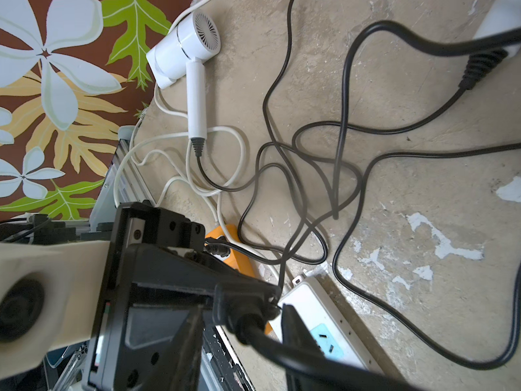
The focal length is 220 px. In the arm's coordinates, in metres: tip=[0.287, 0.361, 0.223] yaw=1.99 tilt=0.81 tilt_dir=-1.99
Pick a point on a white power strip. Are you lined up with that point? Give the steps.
White power strip: at (342, 346)
Where the gripper would land if it went straight down: (340, 256)
Gap right in the picture: about 0.003 m
Gap up in the picture: about -0.084 m
Picture right, in the arm's axes = (cos(yaw), sin(yaw)) = (cos(1.99), sin(1.99)) = (-0.407, 0.913)
Picture up, in the arm's axes = (-sin(yaw), cos(yaw)) = (-0.913, -0.407)
Move = gap right * picture right + gap up * picture up = 0.003 * (-0.407, 0.913) + (-0.084) * (-0.913, -0.407) = (0.075, 0.037) m
Goal = tip + move = (0.287, 0.361) + (0.075, 0.037) = (0.362, 0.398) m
Length of the move = sqrt(0.075^2 + 0.037^2) = 0.084 m
Lined up (within 0.02 m)? 0.084 >= 0.02, so no
